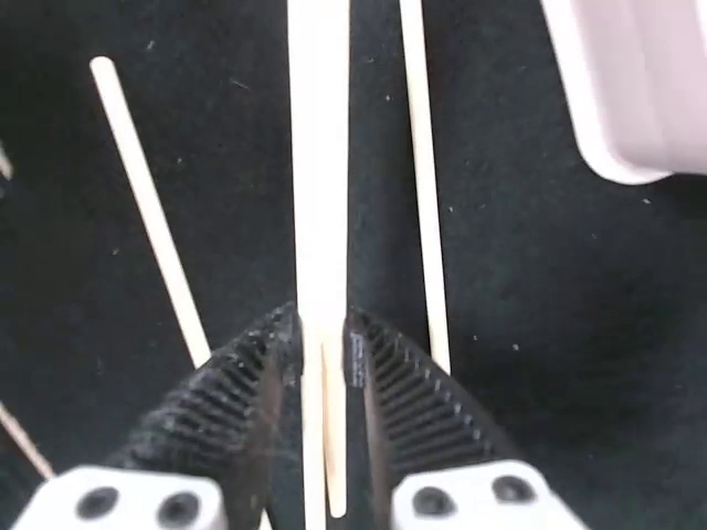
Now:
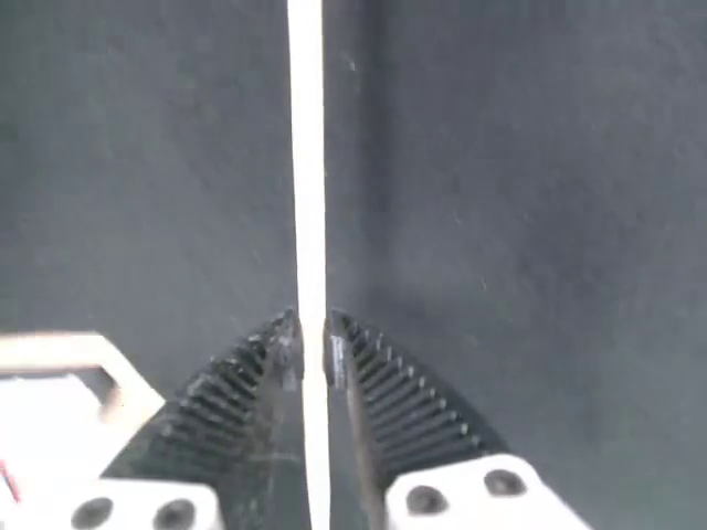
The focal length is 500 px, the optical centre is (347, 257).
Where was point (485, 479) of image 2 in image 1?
on the gripper
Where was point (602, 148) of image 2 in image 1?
out of view
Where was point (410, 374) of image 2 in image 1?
on the gripper
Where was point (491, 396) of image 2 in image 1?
out of view
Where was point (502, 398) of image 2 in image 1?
out of view
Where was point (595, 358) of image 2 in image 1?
out of view
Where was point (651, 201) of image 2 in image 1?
out of view
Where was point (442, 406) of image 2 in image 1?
on the gripper
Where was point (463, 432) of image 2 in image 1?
on the gripper
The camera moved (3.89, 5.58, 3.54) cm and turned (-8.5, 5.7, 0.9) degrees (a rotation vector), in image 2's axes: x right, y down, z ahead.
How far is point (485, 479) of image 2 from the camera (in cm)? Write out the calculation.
Same point in image 1: it moves with the camera, so can't triangulate
Estimated depth ≈ 7.7 cm
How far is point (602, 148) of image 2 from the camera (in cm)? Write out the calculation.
Same point in image 1: out of view, so can't triangulate
Estimated depth ≈ 15.5 cm
